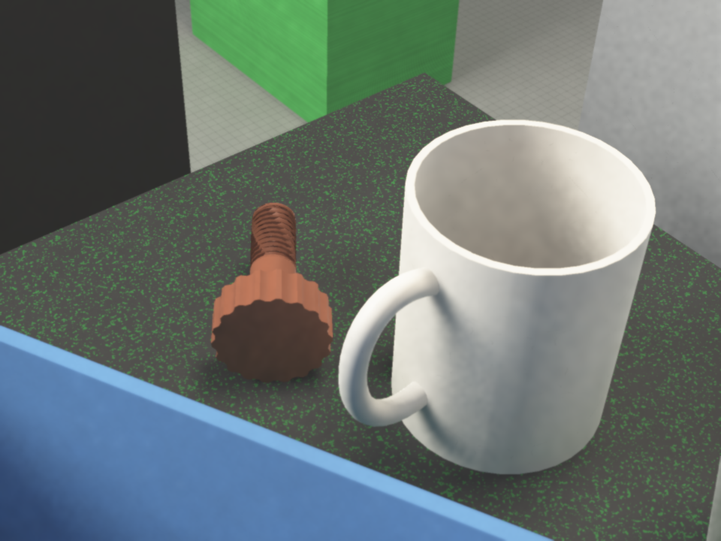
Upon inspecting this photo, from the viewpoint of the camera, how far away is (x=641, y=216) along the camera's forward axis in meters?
0.39

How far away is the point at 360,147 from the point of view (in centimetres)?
57.6

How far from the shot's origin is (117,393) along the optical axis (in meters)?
0.29

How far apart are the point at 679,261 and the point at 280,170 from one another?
19.9 centimetres

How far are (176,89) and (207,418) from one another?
670 millimetres

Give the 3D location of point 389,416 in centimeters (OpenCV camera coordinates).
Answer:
(1.1, 5.3, 40.5)

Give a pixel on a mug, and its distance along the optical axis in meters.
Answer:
(498, 326), 0.372 meters

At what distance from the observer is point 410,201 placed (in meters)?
0.38

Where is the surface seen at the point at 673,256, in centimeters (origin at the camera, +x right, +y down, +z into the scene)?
(14.7, -0.7, 51.9)

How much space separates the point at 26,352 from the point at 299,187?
0.27 m

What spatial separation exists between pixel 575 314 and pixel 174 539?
0.15 m

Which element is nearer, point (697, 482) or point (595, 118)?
point (697, 482)

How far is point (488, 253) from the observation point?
45.8cm

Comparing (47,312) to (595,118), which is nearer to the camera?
(47,312)

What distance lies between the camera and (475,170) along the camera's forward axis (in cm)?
42.6

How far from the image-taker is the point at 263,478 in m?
0.29

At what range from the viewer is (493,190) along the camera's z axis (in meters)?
0.44
